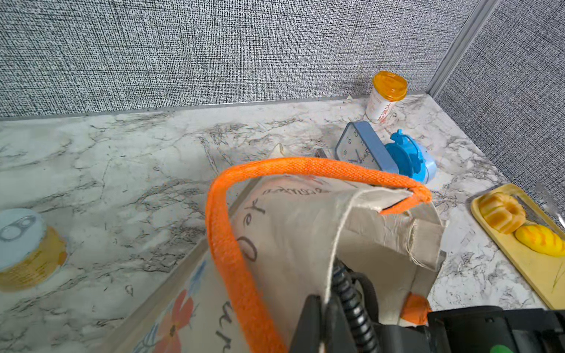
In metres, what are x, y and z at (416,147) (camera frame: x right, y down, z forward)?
(0.254, -0.051, 0.440)

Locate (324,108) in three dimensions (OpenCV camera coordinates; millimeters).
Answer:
(120, -174, 668)

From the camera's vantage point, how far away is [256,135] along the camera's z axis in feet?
1.88

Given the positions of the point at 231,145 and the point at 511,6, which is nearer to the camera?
the point at 231,145

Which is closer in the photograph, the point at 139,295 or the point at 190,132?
the point at 139,295

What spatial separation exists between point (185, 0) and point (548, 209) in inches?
34.06

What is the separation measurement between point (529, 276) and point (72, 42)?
0.94m

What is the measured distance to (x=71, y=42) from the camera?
18.34 inches

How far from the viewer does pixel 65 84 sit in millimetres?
509

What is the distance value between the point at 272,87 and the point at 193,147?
25.4 centimetres

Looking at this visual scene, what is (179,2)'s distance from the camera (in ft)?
1.52

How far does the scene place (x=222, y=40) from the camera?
53.1cm

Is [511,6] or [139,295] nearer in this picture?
[139,295]

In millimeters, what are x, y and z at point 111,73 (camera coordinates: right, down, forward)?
(-318, -184, 518)

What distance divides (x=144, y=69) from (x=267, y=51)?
9.91 inches

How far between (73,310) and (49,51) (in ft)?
1.27

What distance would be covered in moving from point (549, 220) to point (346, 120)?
1.749ft

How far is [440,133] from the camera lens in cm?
69.0

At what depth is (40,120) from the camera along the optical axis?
509 millimetres

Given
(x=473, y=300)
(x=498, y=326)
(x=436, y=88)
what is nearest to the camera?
(x=498, y=326)

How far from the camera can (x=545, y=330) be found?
0.470ft

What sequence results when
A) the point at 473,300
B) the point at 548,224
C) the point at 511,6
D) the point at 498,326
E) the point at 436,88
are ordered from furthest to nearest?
the point at 436,88, the point at 511,6, the point at 548,224, the point at 473,300, the point at 498,326

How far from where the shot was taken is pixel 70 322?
349mm
